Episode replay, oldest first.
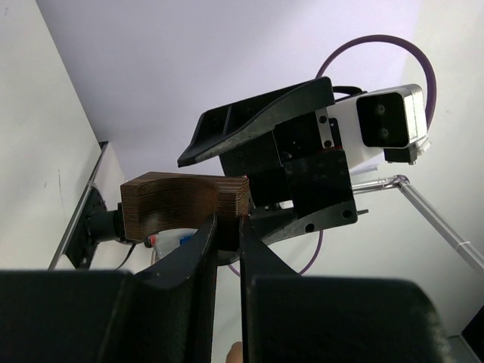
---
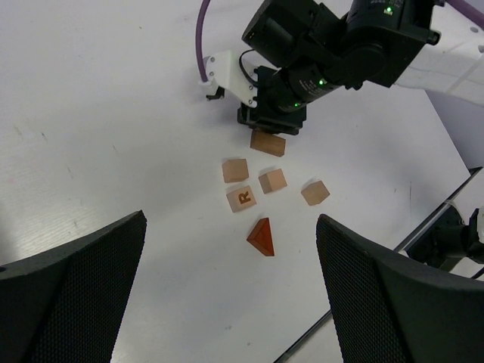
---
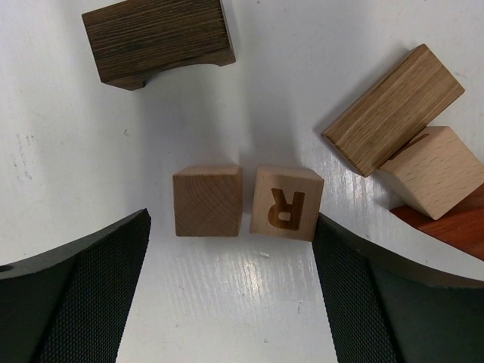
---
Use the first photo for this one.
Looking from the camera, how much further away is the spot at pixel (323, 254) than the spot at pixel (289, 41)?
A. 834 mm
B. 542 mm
B
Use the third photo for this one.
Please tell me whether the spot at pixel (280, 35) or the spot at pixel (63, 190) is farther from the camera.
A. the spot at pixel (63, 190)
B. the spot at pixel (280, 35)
A
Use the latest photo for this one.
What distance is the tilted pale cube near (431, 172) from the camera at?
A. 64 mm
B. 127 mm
B
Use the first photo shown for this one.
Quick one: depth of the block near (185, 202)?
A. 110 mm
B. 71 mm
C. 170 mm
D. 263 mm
C
